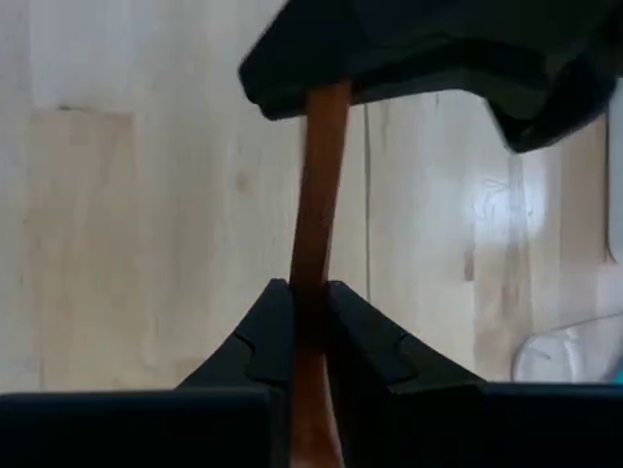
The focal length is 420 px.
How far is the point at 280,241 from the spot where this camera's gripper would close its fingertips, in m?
0.126

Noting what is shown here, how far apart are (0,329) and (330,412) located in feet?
0.517

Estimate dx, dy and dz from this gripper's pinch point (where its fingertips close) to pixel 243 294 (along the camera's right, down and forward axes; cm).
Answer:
(-3.7, 1.4, 11.5)

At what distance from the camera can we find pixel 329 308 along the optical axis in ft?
0.302

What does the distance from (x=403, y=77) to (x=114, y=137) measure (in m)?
0.140

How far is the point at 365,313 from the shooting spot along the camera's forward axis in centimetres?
8.7

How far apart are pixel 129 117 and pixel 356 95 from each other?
127 millimetres

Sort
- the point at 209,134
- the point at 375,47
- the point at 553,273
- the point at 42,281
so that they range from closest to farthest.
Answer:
the point at 375,47, the point at 42,281, the point at 209,134, the point at 553,273

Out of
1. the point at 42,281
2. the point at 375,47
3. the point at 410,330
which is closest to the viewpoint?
the point at 375,47

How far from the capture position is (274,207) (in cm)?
23.1

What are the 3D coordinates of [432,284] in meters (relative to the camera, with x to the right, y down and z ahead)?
(0.078, 0.032, 0.284)

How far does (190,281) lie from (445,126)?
0.625ft

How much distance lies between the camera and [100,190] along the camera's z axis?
0.191m

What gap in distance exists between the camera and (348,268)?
0.254 meters

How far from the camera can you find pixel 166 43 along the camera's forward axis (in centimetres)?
20.2

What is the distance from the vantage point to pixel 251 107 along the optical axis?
0.733ft

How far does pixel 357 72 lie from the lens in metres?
0.108

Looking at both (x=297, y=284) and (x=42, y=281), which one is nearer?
(x=297, y=284)

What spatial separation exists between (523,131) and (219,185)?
13.7 centimetres

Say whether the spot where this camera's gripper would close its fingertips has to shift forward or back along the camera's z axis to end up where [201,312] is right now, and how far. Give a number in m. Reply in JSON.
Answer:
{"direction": "forward", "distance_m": 0.105}

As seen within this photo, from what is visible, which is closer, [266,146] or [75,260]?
[75,260]

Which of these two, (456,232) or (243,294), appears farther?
(456,232)

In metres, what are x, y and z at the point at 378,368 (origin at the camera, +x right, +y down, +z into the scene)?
(0.010, 0.021, 0.067)

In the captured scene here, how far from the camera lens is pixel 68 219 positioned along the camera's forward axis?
0.606ft

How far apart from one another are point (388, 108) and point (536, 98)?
0.497ft

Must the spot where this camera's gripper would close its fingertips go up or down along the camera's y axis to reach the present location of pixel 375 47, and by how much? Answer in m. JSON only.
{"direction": "up", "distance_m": 0.060}

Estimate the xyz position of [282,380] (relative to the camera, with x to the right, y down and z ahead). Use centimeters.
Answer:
(-0.4, 2.1, 6.1)
